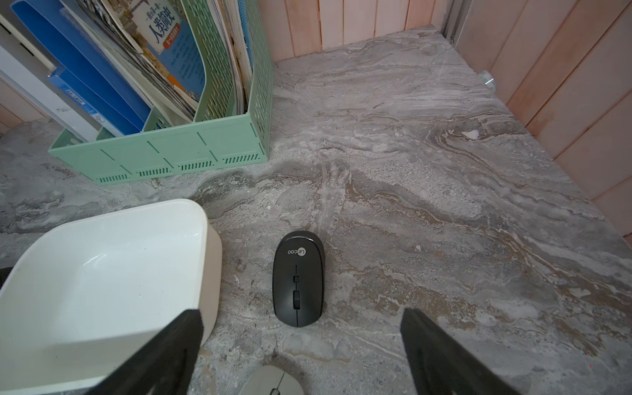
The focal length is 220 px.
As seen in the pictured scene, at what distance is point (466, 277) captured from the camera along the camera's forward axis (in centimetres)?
23.7

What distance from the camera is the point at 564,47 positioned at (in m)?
0.31

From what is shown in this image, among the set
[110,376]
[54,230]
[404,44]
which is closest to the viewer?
[110,376]

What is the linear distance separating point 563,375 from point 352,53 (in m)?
0.55

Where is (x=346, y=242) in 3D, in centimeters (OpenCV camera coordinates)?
(5.4, 5.6, 27.9)

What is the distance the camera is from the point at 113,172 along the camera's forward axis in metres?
0.38

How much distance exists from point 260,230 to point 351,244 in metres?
0.12

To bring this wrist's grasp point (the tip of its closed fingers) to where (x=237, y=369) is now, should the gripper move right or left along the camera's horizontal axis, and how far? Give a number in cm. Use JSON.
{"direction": "left", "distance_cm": 7.0}

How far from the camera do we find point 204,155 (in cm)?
35.0

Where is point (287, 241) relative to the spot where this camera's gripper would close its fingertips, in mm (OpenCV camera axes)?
(-20, 0, 164)

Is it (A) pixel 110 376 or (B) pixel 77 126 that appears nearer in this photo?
(A) pixel 110 376

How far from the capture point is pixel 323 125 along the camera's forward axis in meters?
0.39

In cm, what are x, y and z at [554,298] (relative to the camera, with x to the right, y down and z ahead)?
(24.5, 9.4, 21.5)

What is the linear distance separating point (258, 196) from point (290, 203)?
53mm

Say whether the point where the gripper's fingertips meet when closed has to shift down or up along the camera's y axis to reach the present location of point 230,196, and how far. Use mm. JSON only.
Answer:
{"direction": "up", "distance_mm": 48}

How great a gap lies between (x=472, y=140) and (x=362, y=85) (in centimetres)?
21.1

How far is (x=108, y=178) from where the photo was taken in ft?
1.30

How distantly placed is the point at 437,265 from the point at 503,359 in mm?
87

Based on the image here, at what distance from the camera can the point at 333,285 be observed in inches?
10.08

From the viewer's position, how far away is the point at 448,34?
49.8 cm

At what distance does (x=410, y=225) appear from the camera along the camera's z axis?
0.28 m

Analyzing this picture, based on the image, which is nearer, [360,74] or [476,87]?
[476,87]

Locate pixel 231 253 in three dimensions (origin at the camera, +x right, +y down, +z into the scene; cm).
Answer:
(-9.7, 7.4, 29.9)

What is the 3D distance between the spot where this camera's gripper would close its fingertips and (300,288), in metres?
0.14

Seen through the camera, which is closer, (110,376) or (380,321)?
(110,376)

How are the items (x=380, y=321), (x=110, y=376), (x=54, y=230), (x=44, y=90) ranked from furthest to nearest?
(x=44, y=90) > (x=54, y=230) > (x=380, y=321) > (x=110, y=376)

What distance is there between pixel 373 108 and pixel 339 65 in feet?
0.51
